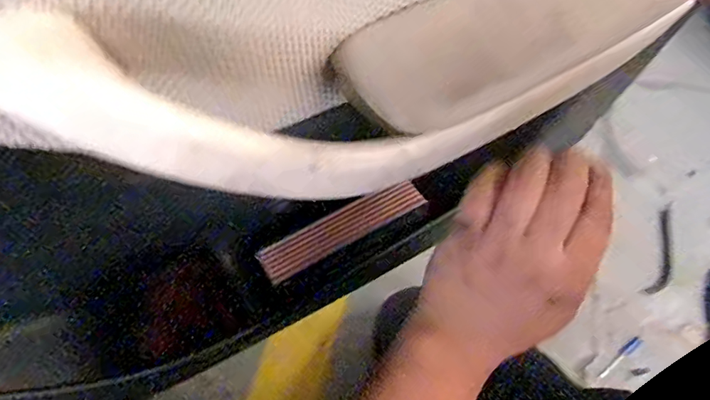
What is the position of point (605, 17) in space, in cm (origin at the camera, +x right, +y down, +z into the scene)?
(16.9, -12.3, 33.1)

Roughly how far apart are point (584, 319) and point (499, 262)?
2.896 feet

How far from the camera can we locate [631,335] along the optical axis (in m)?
1.012

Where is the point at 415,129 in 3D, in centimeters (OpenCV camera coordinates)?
(3.8, -4.4, 30.3)

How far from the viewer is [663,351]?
986 mm

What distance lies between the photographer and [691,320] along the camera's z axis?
40.51 inches

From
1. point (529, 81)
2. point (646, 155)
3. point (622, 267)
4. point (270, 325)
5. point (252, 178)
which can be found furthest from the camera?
point (646, 155)

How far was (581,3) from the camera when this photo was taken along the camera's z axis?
332 mm

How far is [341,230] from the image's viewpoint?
488 millimetres

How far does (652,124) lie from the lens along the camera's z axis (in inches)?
45.60

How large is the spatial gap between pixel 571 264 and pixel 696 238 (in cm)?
108.4

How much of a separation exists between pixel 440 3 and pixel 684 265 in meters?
1.067

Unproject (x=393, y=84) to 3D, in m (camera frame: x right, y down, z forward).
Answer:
(0.023, -0.071, 0.302)

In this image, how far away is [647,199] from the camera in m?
1.176

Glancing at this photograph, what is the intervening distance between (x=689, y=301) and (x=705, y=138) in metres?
0.373

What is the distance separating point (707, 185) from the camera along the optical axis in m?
1.163

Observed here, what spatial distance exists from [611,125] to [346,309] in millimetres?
823

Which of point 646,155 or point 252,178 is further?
point 646,155

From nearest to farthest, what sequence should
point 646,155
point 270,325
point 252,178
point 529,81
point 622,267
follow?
1. point 252,178
2. point 529,81
3. point 270,325
4. point 622,267
5. point 646,155

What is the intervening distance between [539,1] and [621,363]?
884 mm

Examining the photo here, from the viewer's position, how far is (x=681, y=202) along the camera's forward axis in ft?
3.771

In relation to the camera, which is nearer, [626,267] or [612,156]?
[626,267]

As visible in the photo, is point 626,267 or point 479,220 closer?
point 479,220
